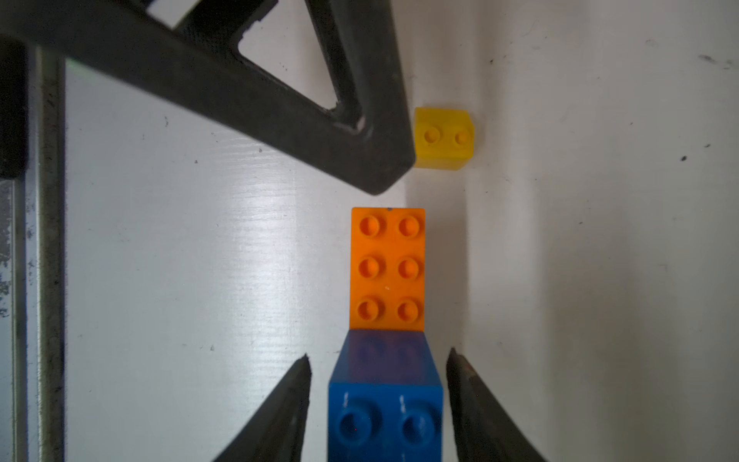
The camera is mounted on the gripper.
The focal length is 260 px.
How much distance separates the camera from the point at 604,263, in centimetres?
16.3 centimetres
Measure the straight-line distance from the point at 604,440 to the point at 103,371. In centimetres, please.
32.2 centimetres
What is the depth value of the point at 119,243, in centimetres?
16.9 centimetres
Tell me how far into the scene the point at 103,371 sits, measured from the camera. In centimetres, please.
16.8 centimetres
